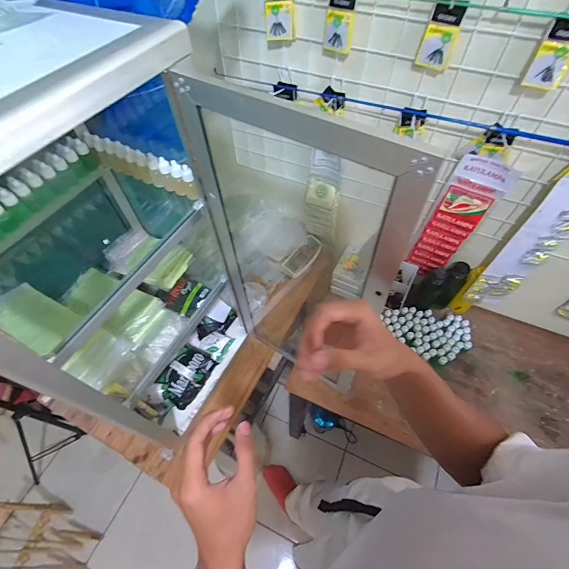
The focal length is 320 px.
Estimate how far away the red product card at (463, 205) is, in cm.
82.0
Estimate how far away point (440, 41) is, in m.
0.545
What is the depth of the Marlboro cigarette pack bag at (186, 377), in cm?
75.9
